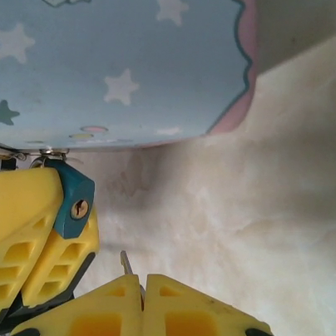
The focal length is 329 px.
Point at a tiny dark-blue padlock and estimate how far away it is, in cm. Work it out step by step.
Position in the image: (73, 192)
Endpoints: (68, 164), (78, 235)
Size in the image = sqrt((78 - 68)^2 + (235 - 164)^2) = 72 px
Actual size ≈ 2.8 cm
Distance from the camera = focal length * actual size / size in the image = 329 * 2.8 / 72 = 12.8 cm
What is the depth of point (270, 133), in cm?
11.7
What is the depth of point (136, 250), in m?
0.233
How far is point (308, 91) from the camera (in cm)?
10.2
